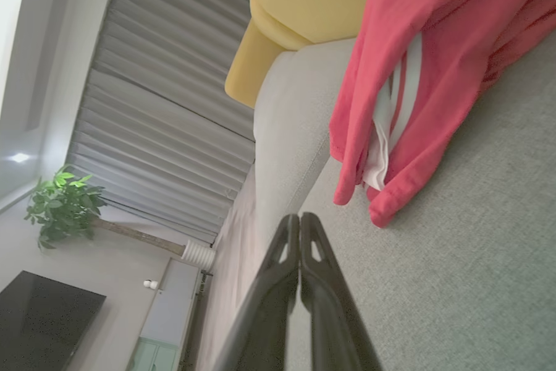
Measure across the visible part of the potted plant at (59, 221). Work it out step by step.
Real size ~ 75.5 cm
Edge pixels: (49, 249), (75, 180)
Size in the image = sqrt((75 - 49)**2 + (249 - 180)**2) = 74 px
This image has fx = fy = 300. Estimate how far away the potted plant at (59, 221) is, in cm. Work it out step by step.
Depth = focal length * real size / size in the image = 300 * 75.5 / 74 = 306.1 cm
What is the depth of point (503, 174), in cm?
16.9
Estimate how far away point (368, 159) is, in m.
0.245
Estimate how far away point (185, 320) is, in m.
2.654
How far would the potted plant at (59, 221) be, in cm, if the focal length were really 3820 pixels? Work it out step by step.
Depth = focal length * real size / size in the image = 3820 * 75.5 / 74 = 3897.4 cm
